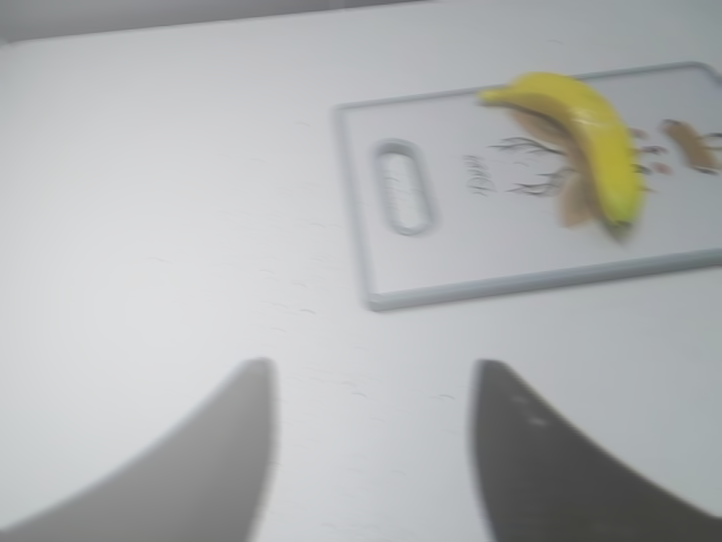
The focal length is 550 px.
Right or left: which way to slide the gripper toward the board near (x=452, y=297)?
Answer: Right
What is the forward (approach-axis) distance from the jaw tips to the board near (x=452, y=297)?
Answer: 255 millimeters
